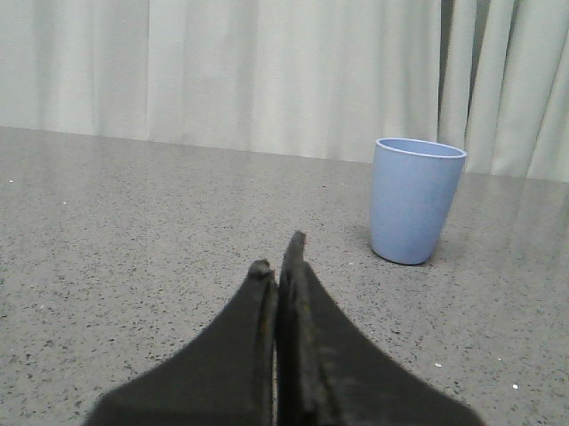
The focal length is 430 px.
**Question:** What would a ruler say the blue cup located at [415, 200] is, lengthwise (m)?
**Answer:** 0.123 metres

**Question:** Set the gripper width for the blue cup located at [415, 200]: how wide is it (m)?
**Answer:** 0.069 metres

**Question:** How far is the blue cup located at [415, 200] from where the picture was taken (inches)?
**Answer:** 14.6 inches

